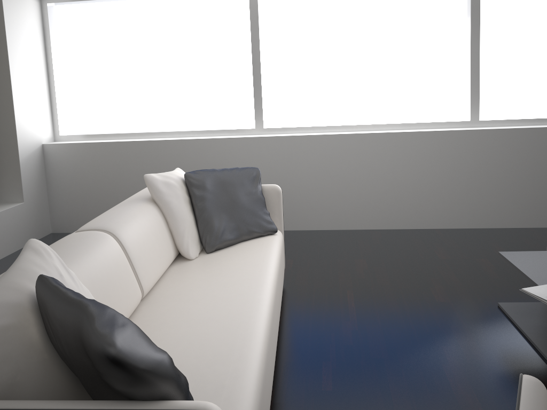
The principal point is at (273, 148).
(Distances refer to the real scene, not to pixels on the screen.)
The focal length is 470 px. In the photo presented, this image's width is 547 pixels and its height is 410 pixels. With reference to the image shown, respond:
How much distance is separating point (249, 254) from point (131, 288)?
2.53ft

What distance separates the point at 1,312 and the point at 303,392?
1.29 metres

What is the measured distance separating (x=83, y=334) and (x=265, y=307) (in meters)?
1.10

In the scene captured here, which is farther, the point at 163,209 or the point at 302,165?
the point at 302,165

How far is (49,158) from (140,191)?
2.14 m

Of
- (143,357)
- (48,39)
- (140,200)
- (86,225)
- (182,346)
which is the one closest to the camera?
(143,357)

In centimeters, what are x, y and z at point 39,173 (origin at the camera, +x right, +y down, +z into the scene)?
(-219, 24, 440)

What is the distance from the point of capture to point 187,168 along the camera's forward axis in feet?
14.2

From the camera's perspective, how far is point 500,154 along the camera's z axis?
13.2 ft

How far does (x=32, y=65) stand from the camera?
14.3 ft

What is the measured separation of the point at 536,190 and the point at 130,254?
3485 millimetres

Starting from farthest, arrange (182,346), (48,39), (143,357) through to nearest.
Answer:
(48,39)
(182,346)
(143,357)

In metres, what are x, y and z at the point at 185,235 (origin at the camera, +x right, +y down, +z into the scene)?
(-0.48, 0.48, 2.58)

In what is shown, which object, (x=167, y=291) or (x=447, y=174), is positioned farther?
(x=447, y=174)

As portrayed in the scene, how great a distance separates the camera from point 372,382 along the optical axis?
2018mm

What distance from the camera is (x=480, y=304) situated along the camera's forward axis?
2695mm

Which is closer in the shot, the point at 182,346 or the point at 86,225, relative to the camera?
the point at 182,346

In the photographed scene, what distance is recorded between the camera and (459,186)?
4.09m

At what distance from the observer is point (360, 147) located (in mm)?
4144

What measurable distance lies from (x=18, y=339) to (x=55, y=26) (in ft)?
14.0

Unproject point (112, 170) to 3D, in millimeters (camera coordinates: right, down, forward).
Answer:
(-1508, 206, 4417)

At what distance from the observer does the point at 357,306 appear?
8.97 ft

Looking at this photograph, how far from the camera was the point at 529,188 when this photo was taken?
13.2 ft
